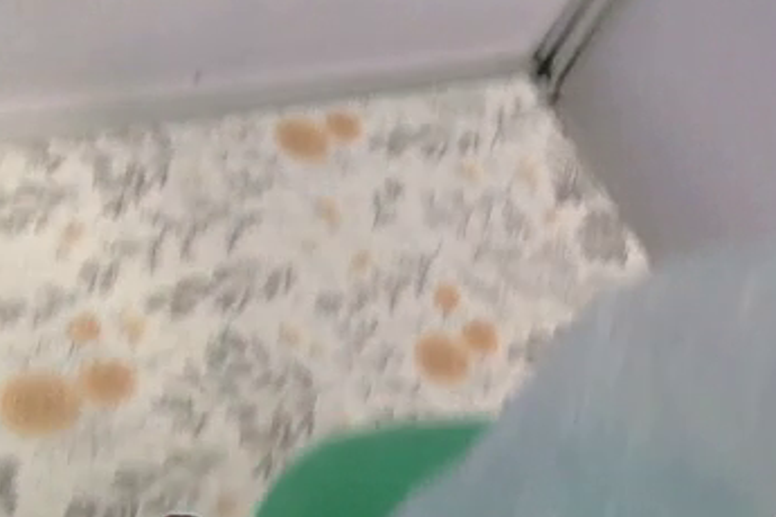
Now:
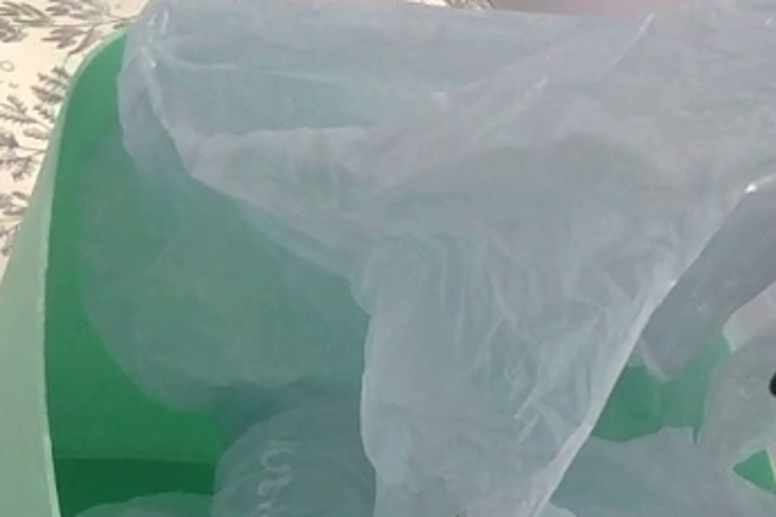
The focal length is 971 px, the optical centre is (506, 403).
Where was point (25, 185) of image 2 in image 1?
[203, 440]
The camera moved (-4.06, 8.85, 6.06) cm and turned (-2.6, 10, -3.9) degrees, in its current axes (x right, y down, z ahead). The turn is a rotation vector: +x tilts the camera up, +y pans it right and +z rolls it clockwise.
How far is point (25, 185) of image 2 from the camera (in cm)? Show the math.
Same point in image 1: (203, 440)
Lens distortion: small
With the camera's turn undone = (203, 440) rotated by (2.6, -10, 3.9) degrees = (4, 369)
Disparity in y = 369 - 185 = 184 px
Pixels from centre = 369 - 403 = -34 px
Depth = (focal length * move down - pixels from centre * move ahead) / disparity = (971 * 8.85 - (-34) * 6.06) / 184 = (8593.35 - (-206.04)) / 184 = 8799.39 / 184 = 47.8 cm
